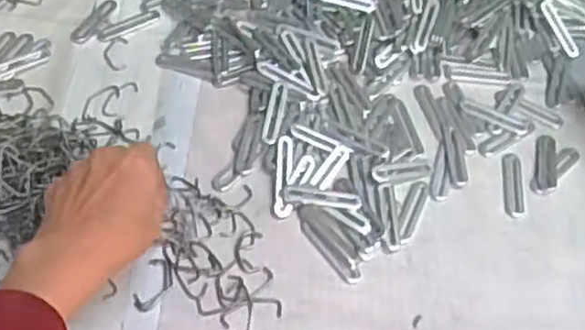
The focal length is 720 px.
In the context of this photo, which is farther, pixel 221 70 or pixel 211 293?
pixel 221 70

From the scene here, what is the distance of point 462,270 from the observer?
1.734ft

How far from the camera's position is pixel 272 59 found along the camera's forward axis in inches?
24.03

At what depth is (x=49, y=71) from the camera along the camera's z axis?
0.590 meters

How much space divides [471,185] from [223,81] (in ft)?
0.714

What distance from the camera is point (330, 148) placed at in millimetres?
569

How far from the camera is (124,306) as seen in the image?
1.567 feet

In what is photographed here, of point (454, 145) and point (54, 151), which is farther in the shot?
point (454, 145)

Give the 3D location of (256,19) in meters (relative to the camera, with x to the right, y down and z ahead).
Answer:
(-0.032, -0.129, 0.645)

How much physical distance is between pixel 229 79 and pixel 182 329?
223mm

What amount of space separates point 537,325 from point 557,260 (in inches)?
2.38

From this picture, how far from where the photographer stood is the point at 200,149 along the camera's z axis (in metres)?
0.562

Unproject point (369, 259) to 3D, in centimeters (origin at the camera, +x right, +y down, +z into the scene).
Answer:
(5.5, 6.8, 52.3)

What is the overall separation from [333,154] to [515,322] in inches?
7.08

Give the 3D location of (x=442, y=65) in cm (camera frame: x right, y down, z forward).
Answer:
(13.1, -8.7, 64.4)

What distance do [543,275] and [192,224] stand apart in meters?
0.260

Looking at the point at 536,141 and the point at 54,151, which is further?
the point at 536,141

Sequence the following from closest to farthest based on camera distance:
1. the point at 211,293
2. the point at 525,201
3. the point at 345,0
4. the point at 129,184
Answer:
the point at 129,184, the point at 211,293, the point at 525,201, the point at 345,0

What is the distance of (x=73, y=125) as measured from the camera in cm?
55.7

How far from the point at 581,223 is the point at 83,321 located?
0.375 m

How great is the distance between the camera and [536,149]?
59.9 cm

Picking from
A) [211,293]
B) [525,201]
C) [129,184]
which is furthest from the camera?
[525,201]

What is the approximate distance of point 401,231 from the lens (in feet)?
1.767
